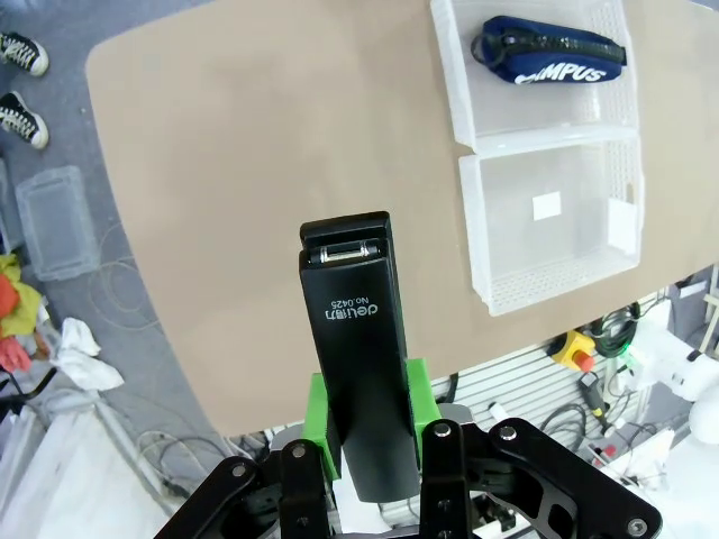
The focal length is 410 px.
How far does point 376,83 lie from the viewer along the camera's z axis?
0.459m

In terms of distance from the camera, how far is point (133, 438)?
155.8cm

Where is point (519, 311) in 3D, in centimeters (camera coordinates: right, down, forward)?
(25.5, 5.7, 62.0)

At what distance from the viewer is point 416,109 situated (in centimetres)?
47.9

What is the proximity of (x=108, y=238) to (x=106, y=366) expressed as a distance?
0.538 m

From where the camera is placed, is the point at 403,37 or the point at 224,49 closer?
the point at 224,49

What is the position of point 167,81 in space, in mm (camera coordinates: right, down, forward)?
(-228, -230, 407)

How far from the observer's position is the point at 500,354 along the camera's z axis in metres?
0.641

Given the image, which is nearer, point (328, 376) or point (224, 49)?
point (328, 376)

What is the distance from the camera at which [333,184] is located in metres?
0.493

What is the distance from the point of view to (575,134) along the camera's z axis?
465 millimetres

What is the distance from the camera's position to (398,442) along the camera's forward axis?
13.8 cm

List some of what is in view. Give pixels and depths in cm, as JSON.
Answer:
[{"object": "desk", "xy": [246, 146], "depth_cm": 45.6}, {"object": "black stapler", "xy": [354, 327], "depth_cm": 12.4}]

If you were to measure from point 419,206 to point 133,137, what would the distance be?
375 mm

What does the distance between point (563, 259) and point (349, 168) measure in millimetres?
368

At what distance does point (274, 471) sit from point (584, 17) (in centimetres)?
67.8

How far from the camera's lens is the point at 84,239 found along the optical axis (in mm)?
1241

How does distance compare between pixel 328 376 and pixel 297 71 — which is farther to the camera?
pixel 297 71
